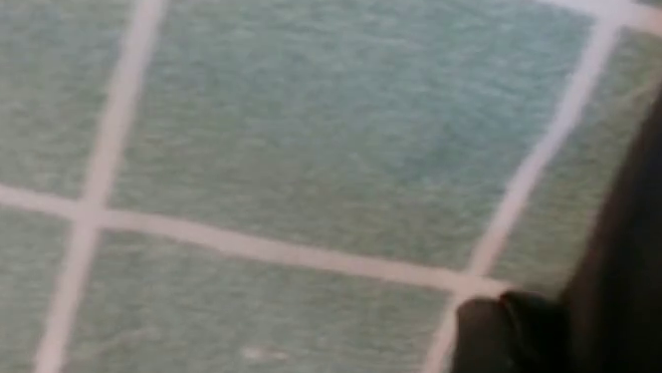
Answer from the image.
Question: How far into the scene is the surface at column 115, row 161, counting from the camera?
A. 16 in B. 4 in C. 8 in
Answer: B. 4 in

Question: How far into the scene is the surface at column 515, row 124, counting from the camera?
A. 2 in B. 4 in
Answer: B. 4 in

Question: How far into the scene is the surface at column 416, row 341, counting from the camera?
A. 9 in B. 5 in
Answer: B. 5 in

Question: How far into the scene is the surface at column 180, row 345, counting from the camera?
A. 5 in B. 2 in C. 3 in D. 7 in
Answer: A. 5 in

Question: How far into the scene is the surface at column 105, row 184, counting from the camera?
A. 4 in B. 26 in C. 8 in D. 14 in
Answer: A. 4 in

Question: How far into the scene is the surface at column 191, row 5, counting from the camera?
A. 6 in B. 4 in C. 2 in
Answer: B. 4 in

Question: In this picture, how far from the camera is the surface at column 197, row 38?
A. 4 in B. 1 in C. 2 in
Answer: A. 4 in

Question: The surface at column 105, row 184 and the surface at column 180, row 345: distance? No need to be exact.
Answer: 1 in

